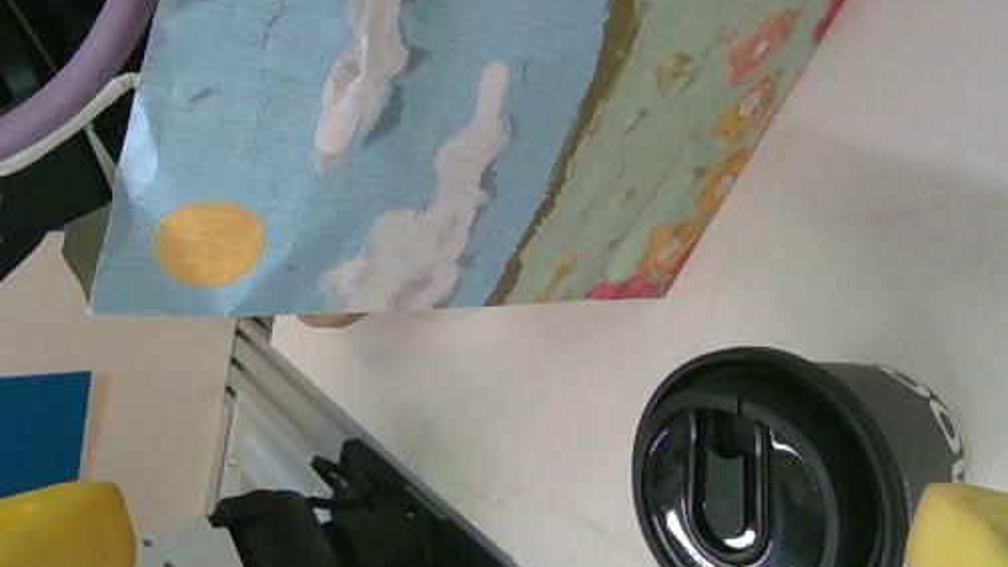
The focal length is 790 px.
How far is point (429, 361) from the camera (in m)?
0.536
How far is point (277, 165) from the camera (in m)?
0.217
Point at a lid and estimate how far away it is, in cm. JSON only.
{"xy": [756, 487], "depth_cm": 22.6}
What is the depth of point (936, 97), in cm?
30.8
